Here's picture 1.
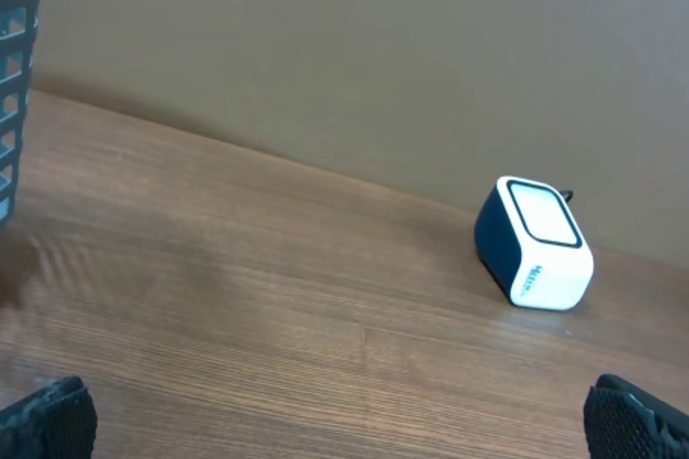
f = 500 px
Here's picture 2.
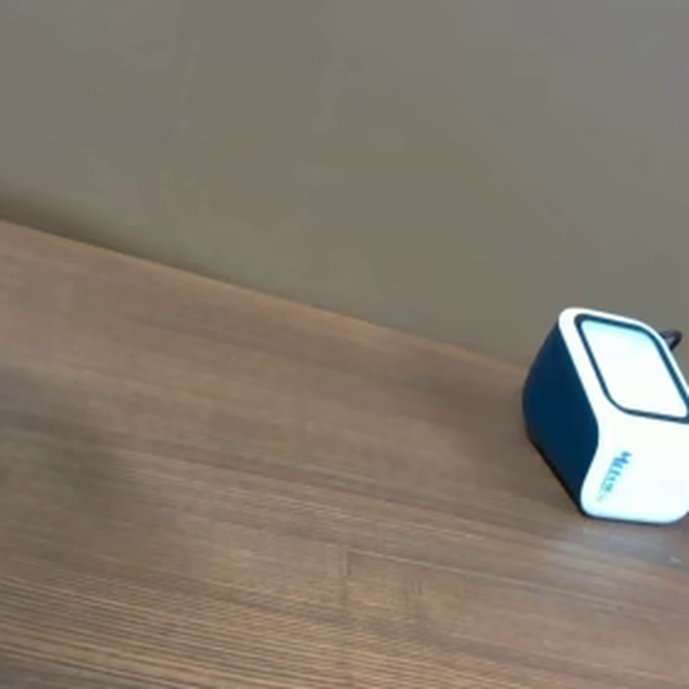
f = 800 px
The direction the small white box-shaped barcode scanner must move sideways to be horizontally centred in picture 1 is left.
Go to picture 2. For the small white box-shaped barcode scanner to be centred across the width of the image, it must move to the left.
